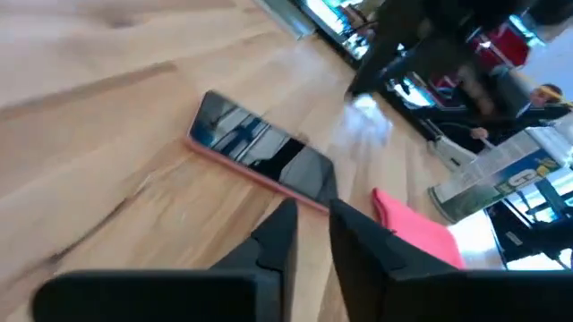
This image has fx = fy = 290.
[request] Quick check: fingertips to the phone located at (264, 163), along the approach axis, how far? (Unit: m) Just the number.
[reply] 0.138
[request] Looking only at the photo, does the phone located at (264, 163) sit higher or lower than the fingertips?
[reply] higher
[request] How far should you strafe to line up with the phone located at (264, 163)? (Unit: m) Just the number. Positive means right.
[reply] -0.032
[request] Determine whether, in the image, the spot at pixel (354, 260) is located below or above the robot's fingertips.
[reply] below
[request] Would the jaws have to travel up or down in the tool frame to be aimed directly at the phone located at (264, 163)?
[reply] down
